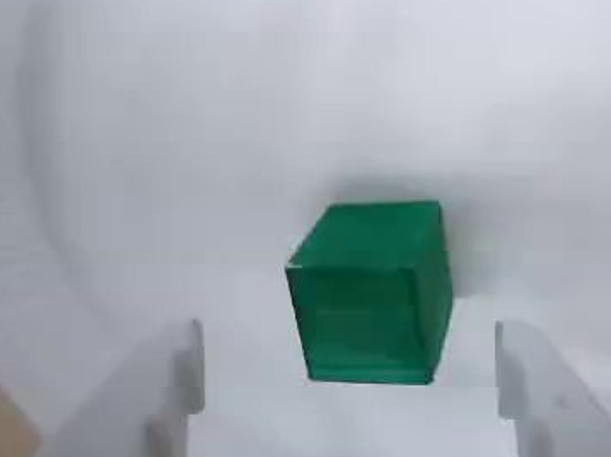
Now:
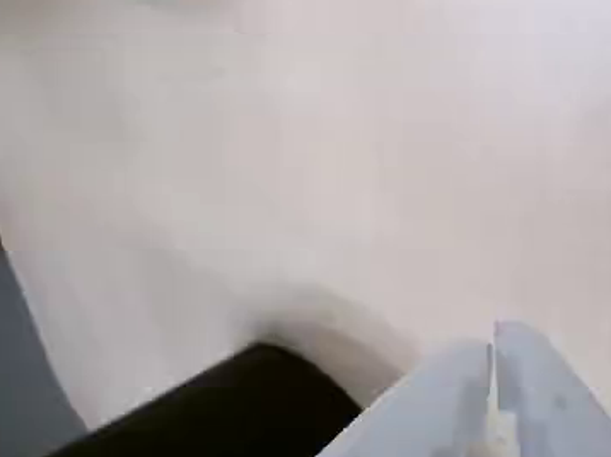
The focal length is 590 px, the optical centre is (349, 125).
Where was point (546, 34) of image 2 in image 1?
out of view
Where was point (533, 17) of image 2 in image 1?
out of view
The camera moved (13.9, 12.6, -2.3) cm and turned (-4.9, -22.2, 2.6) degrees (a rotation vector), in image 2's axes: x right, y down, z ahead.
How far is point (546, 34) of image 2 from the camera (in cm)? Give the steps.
Match in image 1: out of view, so can't triangulate
Depth by eye ≈ 11.6 cm
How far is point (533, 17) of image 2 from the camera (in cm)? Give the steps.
Match in image 1: out of view, so can't triangulate
Depth by eye ≈ 11.7 cm
